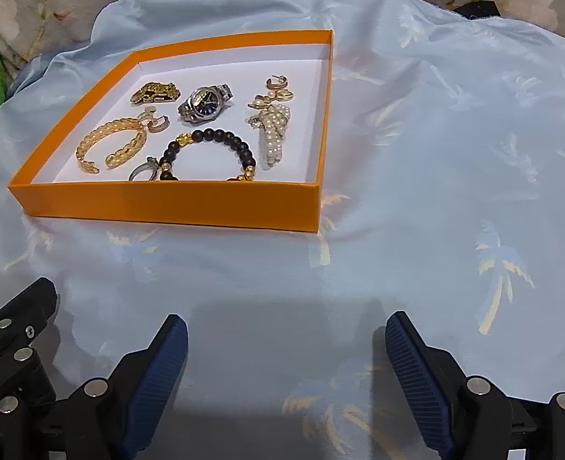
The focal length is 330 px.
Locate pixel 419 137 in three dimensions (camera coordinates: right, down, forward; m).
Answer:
(0.086, -0.059, 0.192)

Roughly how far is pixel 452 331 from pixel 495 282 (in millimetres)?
36

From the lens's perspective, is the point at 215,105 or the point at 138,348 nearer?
the point at 138,348

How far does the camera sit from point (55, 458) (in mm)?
91

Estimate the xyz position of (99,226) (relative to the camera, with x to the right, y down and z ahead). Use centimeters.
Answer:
(-10.5, -0.2, 17.3)

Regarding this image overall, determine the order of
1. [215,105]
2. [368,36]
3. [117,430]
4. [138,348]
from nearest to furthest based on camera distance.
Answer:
[117,430], [138,348], [215,105], [368,36]

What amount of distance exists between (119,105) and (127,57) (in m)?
0.061

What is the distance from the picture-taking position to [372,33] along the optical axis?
263 millimetres

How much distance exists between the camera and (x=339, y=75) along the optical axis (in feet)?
0.844

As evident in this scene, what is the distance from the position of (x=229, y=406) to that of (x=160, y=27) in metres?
0.407

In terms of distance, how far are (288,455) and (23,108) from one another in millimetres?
465

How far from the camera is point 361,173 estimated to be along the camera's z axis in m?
0.176

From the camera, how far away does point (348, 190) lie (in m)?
0.171

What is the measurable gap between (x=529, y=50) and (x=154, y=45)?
16.92 inches

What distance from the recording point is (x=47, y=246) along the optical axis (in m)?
0.168

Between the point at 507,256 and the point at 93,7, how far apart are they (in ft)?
1.789

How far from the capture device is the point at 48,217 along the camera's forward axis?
18.3cm

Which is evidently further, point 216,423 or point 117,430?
point 216,423

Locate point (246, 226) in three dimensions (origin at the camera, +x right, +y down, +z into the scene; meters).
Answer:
(-0.017, -0.002, 0.159)

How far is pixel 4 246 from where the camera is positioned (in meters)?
0.173

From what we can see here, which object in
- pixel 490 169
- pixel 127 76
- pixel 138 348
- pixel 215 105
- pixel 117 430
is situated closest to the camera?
pixel 117 430

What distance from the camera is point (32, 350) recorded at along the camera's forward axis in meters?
0.078

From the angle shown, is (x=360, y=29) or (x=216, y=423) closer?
(x=216, y=423)
